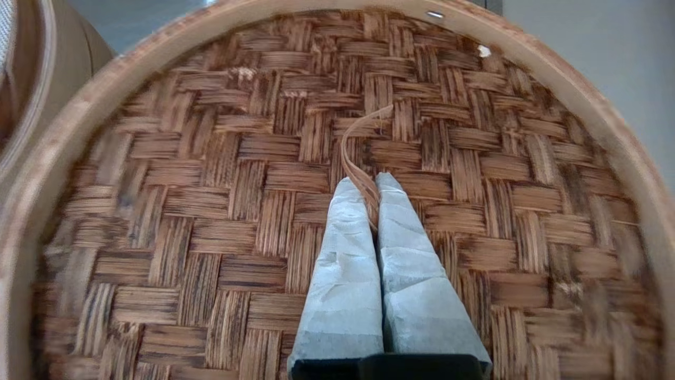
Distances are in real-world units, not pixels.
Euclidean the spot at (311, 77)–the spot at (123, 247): 0.119 meters.
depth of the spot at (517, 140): 0.165 meters.
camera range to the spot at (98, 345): 0.135 meters.
